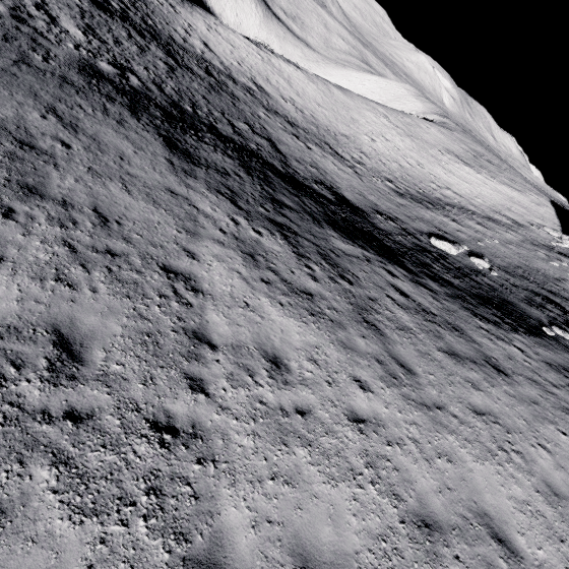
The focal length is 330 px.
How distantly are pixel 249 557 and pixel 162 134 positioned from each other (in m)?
15.1

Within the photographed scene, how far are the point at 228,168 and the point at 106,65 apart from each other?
28.7ft

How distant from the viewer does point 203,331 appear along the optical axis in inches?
300

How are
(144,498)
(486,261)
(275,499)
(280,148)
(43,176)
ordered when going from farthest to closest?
(280,148) → (486,261) → (43,176) → (275,499) → (144,498)

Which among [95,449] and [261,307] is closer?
[95,449]

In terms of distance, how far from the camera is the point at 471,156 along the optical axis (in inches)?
1904

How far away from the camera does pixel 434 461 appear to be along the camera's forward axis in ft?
24.1

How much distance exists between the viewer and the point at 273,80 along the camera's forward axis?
36162 millimetres

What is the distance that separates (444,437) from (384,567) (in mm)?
3517

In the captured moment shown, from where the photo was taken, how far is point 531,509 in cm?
730

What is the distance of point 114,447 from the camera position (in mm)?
5205

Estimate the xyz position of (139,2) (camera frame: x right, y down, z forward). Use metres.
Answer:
(-12.42, -24.24, 28.14)

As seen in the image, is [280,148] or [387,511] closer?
[387,511]

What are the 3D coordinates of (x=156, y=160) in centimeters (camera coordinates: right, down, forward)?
(-488, -478, 1253)

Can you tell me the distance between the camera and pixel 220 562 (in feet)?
15.6

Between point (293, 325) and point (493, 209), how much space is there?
114 feet

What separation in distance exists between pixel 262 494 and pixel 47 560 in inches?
118

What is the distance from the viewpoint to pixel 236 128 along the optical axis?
20751mm

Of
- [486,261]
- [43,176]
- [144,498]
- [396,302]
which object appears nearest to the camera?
[144,498]

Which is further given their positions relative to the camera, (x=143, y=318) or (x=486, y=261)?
(x=486, y=261)

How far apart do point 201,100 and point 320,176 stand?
9.12 meters

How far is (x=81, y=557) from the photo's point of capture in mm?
4210

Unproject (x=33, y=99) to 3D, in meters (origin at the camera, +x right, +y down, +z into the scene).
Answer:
(-8.60, -6.35, 11.25)
